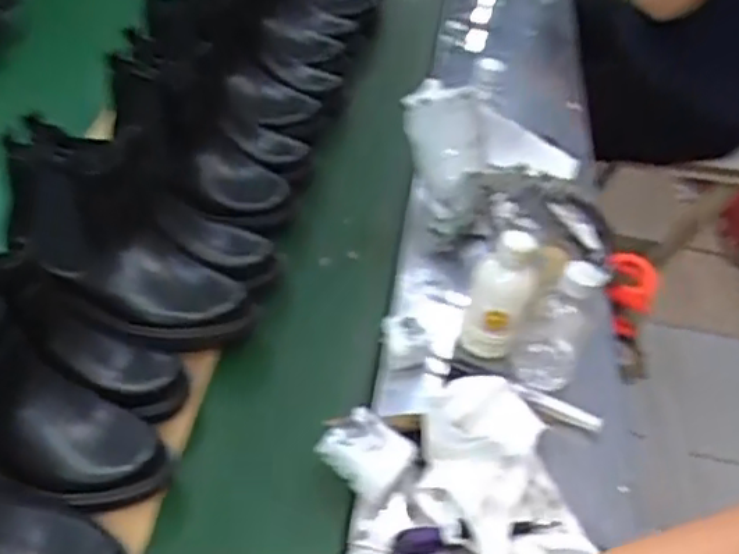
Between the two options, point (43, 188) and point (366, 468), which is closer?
point (366, 468)

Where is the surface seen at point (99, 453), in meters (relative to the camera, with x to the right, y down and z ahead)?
(-0.221, 0.144, 0.651)

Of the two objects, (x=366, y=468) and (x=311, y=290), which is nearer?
(x=366, y=468)

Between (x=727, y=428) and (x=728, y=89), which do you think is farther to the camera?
(x=727, y=428)

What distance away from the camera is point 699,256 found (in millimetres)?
2218

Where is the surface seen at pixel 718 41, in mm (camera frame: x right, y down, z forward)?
(577, -390, 1359)

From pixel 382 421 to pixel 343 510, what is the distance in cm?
8.6

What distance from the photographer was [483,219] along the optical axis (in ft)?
2.995

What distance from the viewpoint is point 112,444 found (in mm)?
662

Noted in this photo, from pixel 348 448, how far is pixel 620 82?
34.79 inches

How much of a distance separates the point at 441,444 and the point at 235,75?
23.01 inches

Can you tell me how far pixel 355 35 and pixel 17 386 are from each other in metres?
0.913

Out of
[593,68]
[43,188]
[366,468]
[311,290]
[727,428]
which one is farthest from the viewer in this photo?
[727,428]

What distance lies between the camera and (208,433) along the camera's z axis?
0.746 metres

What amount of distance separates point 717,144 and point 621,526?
0.855 m

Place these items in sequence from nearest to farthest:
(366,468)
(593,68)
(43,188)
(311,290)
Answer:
(366,468) < (43,188) < (311,290) < (593,68)

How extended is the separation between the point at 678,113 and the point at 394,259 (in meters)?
0.700

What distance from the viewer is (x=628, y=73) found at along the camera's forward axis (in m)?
1.296

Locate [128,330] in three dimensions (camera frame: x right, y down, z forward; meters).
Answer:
(-0.233, 0.052, 0.772)

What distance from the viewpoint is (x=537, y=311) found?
0.769m

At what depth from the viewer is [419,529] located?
2.071 ft

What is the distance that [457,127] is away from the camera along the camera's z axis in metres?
0.904

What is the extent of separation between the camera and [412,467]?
2.189 ft
